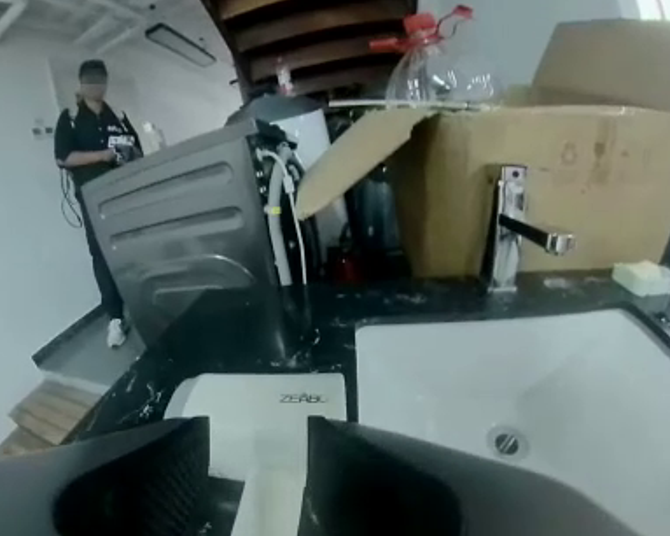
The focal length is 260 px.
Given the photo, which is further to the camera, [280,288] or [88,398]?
[88,398]

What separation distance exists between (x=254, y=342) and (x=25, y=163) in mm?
2139

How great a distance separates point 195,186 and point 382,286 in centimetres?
42.5

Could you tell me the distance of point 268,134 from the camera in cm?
53.5

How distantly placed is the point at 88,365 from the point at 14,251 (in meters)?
0.908

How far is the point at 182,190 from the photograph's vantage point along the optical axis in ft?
1.652

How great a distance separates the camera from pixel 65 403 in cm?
83.2

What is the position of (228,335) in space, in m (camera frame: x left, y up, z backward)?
(0.142, -0.092, -0.332)

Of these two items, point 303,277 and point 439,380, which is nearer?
point 439,380

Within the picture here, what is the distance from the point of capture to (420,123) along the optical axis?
40.0 cm

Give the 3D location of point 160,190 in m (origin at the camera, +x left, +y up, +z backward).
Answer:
(0.382, 0.187, -0.501)

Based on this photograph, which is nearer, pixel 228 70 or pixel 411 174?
pixel 411 174

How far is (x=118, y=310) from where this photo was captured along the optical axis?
1.302 metres

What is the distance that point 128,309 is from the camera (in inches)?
24.97

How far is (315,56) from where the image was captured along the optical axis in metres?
1.705

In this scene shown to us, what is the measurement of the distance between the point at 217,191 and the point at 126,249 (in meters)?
0.324

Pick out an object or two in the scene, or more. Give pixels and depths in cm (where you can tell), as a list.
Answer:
- black sink counter [205,321]: 36.5 cm
- grey metal appliance [189,219]: 52.8 cm
- white sink basin [536,370]
- white hair dryer [252,517]
- cardboard box [553,142]
- person [95,160]

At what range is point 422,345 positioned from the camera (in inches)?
13.11
